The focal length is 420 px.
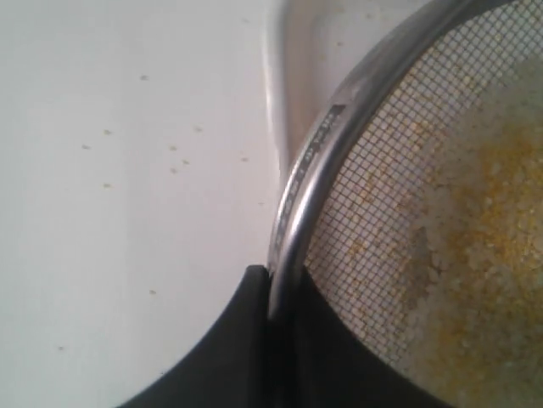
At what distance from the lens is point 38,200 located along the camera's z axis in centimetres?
16.2

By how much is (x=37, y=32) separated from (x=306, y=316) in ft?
0.467

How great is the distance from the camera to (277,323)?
0.311 feet

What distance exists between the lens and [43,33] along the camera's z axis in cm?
15.6

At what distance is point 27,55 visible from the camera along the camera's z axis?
0.511ft

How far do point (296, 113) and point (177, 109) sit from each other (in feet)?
0.155

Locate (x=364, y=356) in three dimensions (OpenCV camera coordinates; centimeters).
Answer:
(1.6, 3.0, 7.3)

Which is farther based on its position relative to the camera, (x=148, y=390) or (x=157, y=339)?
(x=157, y=339)

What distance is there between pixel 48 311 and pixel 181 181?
73 mm

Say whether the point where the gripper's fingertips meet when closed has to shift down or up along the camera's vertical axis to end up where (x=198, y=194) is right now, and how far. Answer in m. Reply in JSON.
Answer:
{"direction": "up", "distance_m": 0.028}

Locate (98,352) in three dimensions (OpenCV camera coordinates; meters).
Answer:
(-0.070, 0.068, 0.172)

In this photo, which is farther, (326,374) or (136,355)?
(136,355)

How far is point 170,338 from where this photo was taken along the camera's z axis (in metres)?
0.176

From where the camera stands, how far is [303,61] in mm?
167

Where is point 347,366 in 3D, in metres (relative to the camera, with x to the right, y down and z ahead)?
(0.013, 0.030, 0.070)

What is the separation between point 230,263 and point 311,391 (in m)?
0.116

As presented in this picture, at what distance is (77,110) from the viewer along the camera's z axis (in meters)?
0.160

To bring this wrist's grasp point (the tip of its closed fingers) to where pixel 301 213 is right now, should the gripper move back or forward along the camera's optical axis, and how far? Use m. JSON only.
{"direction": "back", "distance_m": 0.028}

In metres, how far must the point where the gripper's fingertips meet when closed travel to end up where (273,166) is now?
0.063

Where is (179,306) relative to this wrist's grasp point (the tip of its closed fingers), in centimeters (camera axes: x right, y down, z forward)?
(-4.0, 1.9, 5.5)

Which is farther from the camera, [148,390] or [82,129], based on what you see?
[82,129]

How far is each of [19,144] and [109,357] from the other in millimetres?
91

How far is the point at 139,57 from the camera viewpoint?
162 mm

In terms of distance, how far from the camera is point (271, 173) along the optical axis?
0.560ft

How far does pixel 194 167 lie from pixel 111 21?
63mm
